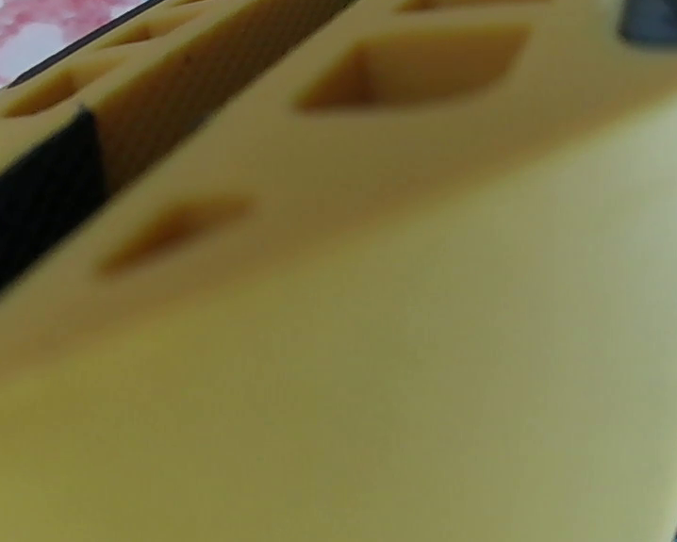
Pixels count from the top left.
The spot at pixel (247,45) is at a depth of 5.4 cm.
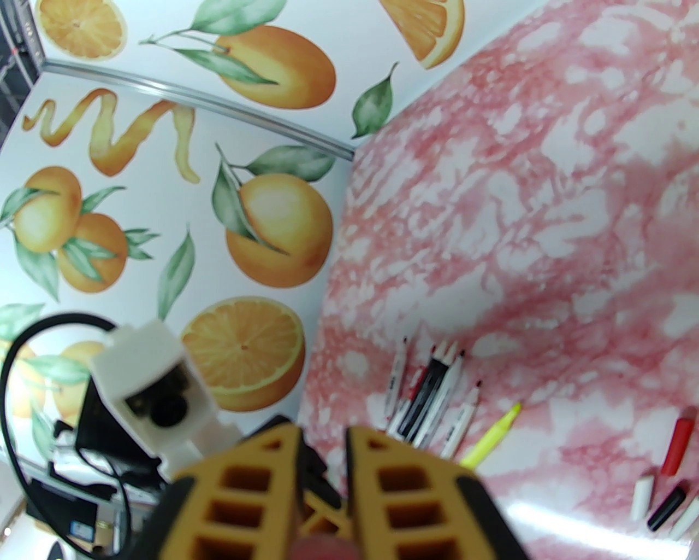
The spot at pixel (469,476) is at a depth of 5.9 cm.
